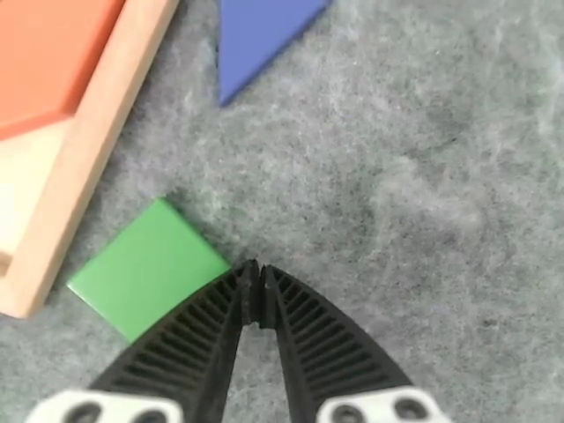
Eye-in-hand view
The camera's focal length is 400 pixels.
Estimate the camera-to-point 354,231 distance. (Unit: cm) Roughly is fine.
13 cm
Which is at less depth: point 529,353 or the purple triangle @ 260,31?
the purple triangle @ 260,31
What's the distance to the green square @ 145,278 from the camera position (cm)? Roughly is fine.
11 cm
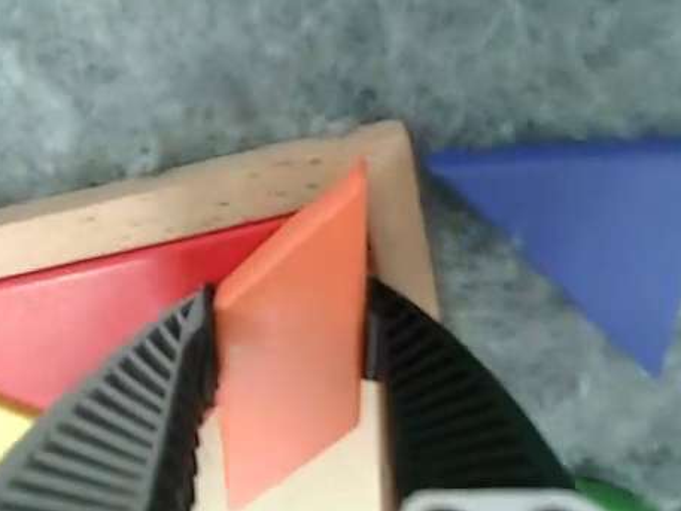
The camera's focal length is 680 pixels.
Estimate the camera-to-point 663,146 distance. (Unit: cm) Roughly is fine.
10 cm
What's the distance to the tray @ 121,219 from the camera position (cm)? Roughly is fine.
11 cm
